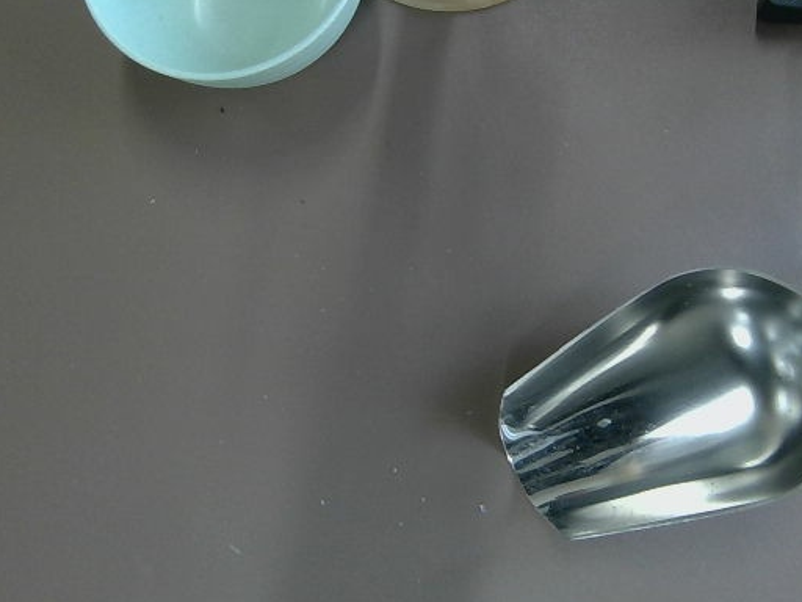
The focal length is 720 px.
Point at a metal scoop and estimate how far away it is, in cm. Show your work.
Location: (674, 402)
Opposite edges: (717, 270), (774, 498)
Apparent span = sqrt((774 - 717)**2 + (498 - 270)**2) = 235 px
Physical span ~ 9.6 cm
Depth = focal length * physical span / apparent span = 720 * 9.6 / 235 = 29.4 cm
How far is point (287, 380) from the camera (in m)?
0.351
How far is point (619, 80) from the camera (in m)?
0.357
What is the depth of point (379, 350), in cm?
34.9
